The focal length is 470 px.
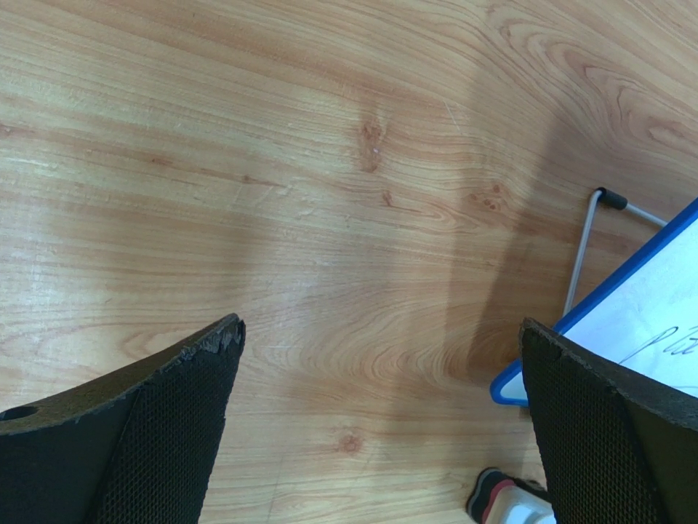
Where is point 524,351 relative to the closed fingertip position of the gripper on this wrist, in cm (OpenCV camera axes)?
(4.4, 0.7, -0.9)

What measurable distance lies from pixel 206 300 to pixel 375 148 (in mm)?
116

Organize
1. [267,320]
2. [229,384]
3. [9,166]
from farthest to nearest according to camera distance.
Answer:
[267,320] > [9,166] > [229,384]

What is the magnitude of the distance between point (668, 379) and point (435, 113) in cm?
24.9

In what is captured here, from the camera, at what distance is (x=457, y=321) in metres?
0.294

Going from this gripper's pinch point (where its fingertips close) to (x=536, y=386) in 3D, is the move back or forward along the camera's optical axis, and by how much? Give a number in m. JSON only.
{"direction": "back", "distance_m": 0.021}

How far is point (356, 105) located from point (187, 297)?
12.7 cm

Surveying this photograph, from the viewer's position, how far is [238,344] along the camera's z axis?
0.147 metres

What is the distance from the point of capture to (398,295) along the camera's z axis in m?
0.272

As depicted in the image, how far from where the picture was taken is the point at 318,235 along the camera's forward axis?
24.6cm

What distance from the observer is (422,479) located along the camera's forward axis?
300 mm

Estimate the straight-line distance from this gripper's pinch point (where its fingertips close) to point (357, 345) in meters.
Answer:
0.120

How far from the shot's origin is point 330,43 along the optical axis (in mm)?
234

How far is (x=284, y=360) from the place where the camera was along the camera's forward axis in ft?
0.815

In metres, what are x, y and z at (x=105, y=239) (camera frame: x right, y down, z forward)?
(-0.103, -0.010, 0.206)

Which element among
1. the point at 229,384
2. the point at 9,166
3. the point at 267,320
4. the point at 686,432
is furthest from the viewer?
the point at 267,320

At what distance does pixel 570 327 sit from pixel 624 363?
8.1 cm

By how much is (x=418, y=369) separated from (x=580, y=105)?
0.686 feet

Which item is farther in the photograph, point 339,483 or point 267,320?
point 339,483

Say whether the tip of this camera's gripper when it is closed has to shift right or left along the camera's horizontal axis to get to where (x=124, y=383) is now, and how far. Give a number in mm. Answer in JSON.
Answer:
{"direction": "left", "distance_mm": 53}

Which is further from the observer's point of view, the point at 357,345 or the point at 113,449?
the point at 357,345

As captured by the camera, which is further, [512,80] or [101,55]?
[512,80]

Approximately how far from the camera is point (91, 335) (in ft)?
0.687

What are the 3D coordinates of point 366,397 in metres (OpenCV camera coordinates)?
(0.011, 0.079, 0.273)

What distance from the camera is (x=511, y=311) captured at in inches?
12.27

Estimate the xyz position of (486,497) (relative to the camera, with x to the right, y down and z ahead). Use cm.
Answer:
(9.2, 15.8, 30.9)

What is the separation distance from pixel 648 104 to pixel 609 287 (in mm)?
207
